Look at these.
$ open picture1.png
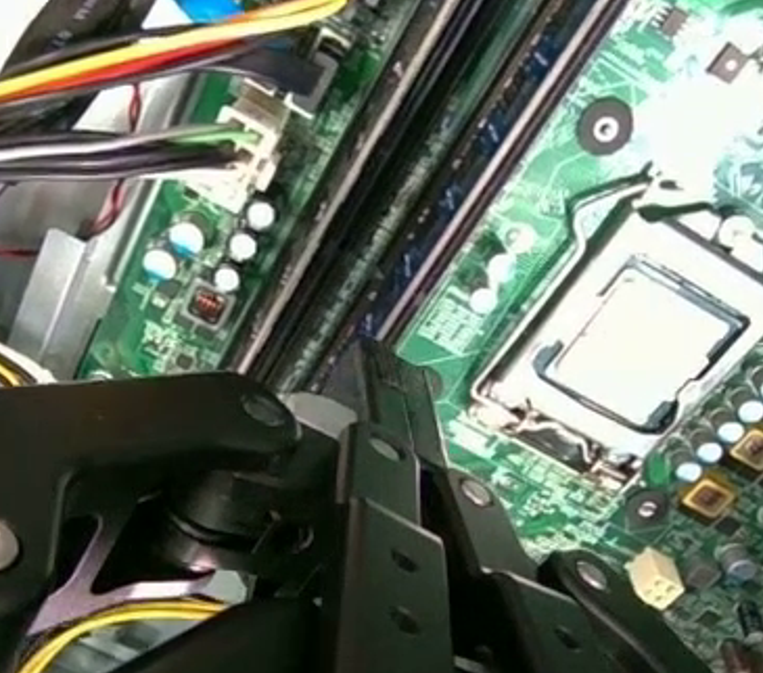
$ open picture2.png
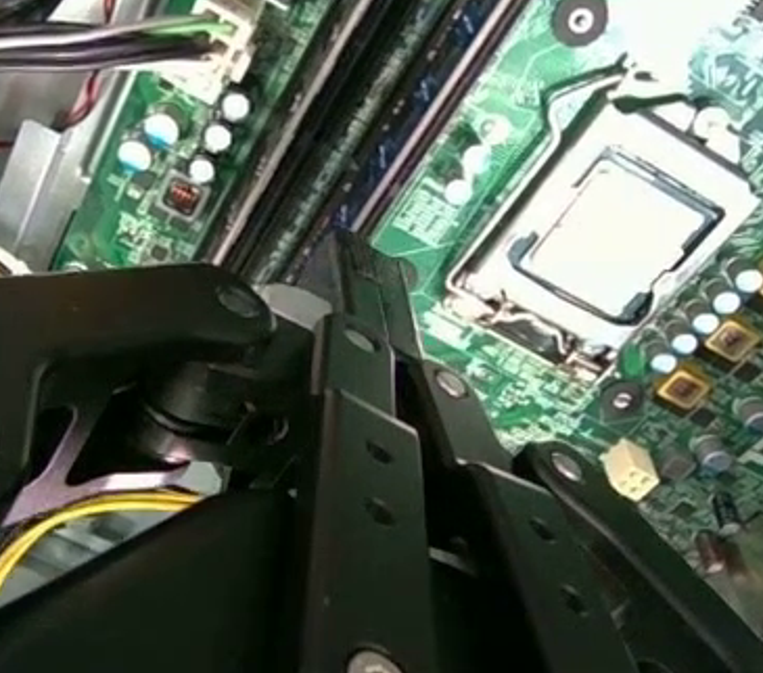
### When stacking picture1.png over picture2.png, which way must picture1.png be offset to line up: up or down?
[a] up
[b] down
a

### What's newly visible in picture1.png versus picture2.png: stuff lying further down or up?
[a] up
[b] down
a

